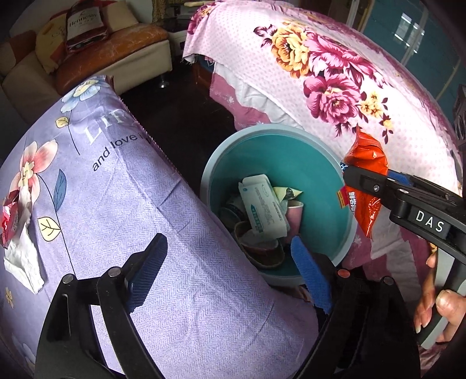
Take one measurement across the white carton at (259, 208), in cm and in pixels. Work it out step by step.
Real size ~ 6.8 cm
Edges: (246, 213), (280, 202)
Apparent size = sqrt((280 - 246)**2 + (213 - 202)**2) = 36 px
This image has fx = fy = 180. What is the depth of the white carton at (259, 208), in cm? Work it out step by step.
Depth = focal length * real size / apparent size = 180 * 6.8 / 36 = 34.0 cm
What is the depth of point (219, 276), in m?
0.130
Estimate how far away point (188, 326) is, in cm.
11.1
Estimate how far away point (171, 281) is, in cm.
12.6
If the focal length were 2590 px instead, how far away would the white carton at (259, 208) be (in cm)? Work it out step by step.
Depth = focal length * real size / apparent size = 2590 * 6.8 / 36 = 489.2 cm
